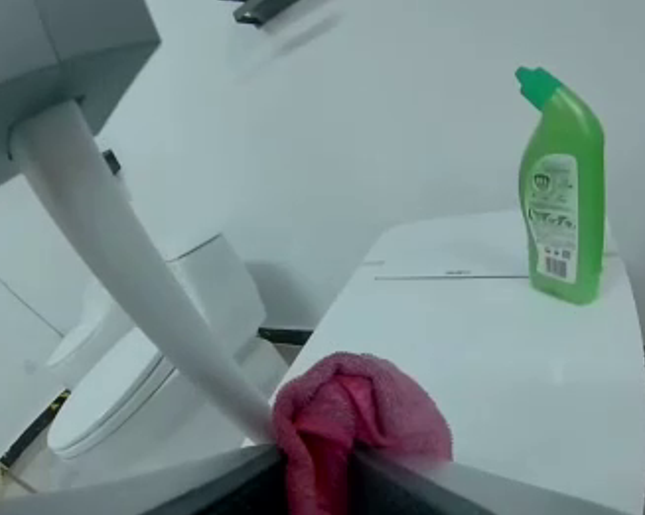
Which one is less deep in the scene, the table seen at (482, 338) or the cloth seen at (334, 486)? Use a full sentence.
Of the table seen at (482, 338) and the cloth seen at (334, 486), the camera is closer to the cloth.

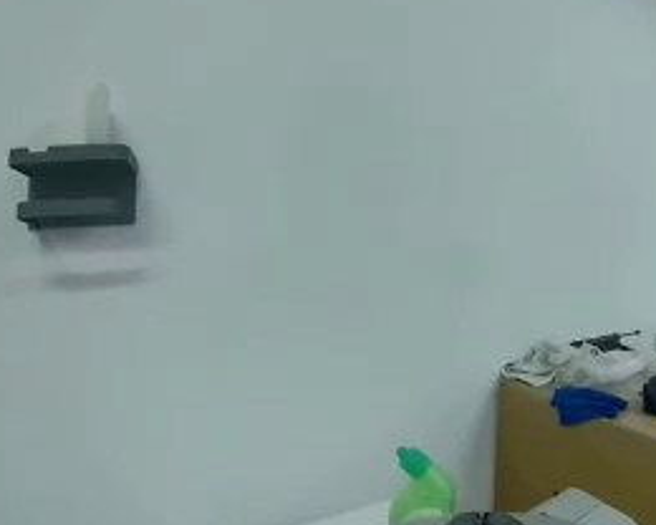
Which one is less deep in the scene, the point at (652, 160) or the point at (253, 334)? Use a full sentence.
Of the point at (652, 160) and the point at (253, 334), the camera is closer to the point at (253, 334).

